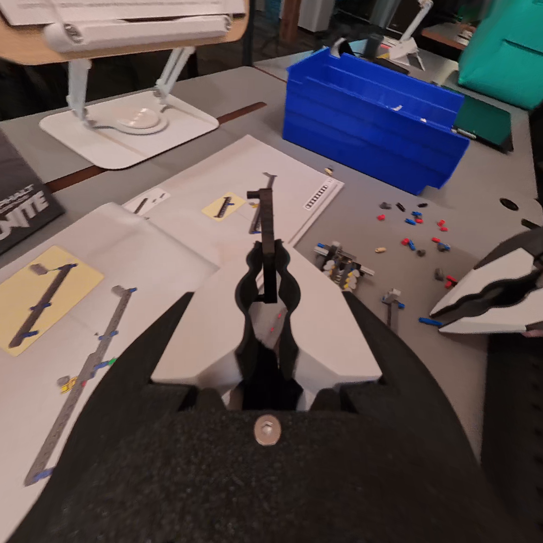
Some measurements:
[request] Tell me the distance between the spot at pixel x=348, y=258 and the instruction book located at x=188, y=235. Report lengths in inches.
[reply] approx. 7.3 inches
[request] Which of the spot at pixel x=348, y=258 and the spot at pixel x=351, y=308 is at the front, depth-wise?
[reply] the spot at pixel x=351, y=308
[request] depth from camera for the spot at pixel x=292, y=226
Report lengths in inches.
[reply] approx. 11.8 inches
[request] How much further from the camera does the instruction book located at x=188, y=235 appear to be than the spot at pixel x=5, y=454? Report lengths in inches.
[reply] approx. 4.6 inches
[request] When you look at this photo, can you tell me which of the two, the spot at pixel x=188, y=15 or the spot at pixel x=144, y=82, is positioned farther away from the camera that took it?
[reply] the spot at pixel x=144, y=82
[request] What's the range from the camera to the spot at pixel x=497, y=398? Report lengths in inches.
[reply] approx. 8.2 inches
